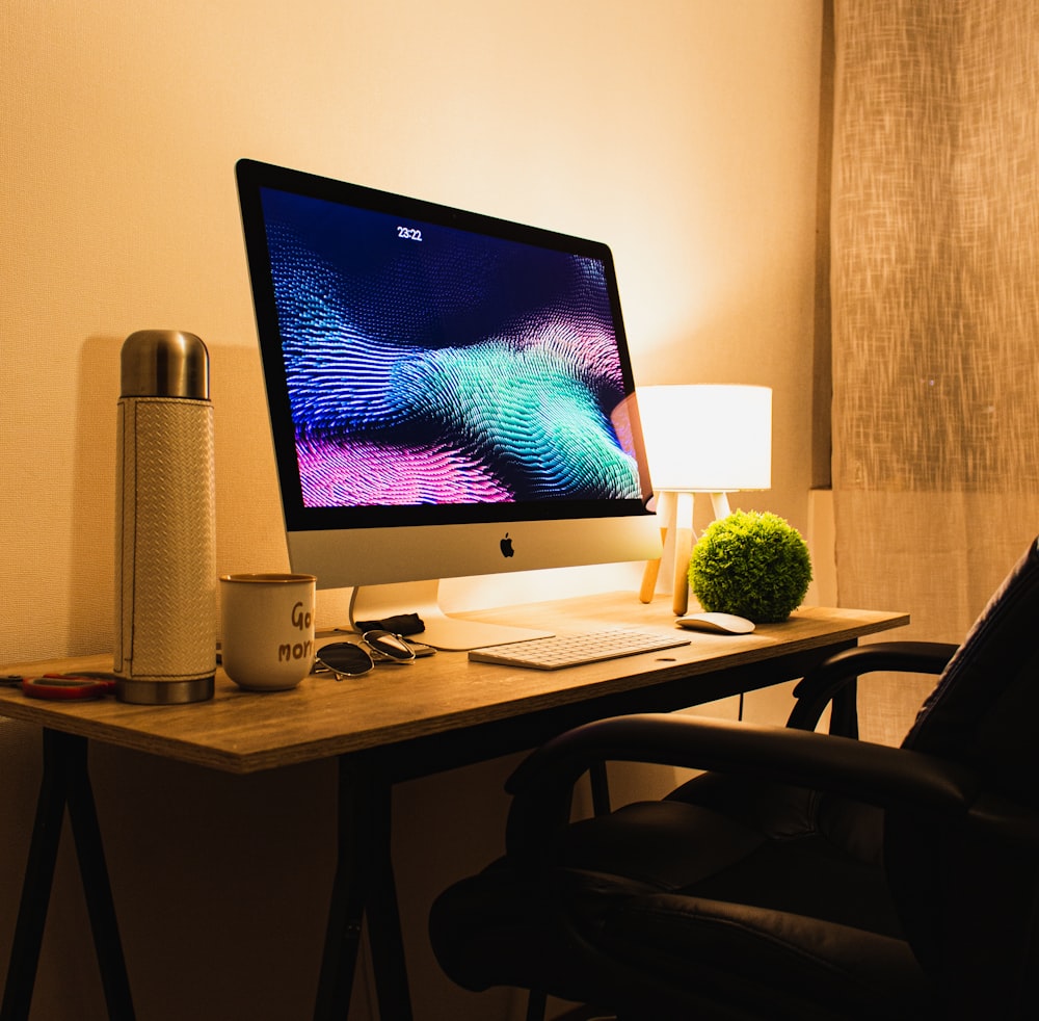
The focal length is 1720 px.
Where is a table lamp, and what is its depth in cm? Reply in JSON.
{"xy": [701, 460], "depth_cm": 243.7}
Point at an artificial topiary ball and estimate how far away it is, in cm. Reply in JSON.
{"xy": [750, 567], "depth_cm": 215.4}
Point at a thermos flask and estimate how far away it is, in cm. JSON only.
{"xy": [164, 523], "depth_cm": 165.1}
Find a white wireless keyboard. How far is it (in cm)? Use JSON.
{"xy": [575, 648], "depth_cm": 191.2}
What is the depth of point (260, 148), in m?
2.141
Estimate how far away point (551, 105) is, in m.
2.577
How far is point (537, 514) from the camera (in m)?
2.123
